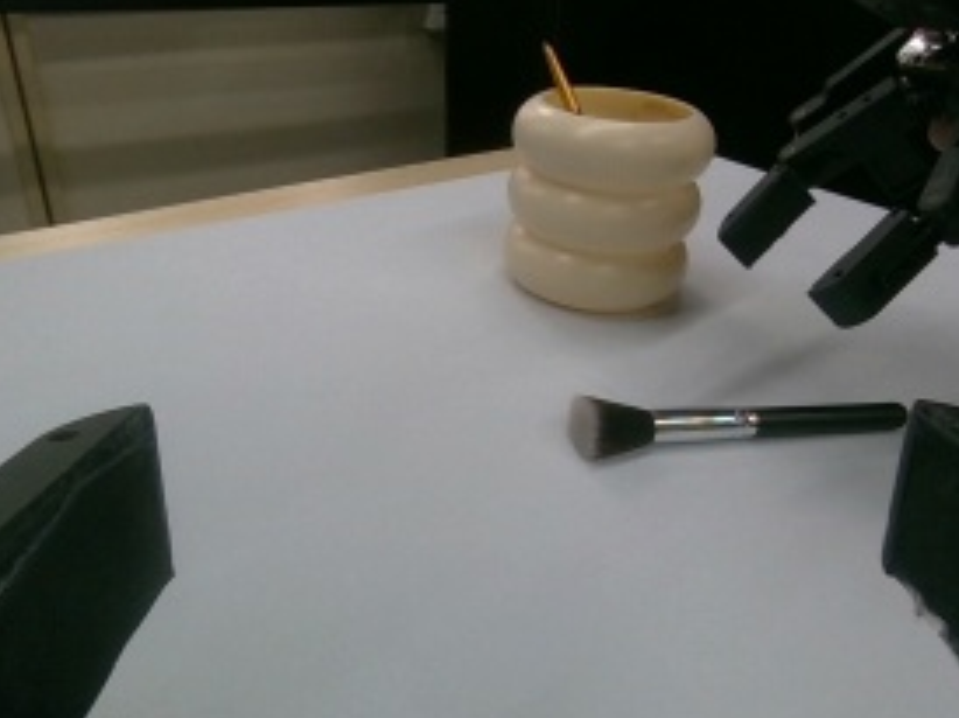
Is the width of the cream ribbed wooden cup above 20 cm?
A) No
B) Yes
A
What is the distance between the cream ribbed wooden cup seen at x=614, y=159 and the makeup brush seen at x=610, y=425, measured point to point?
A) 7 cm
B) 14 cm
B
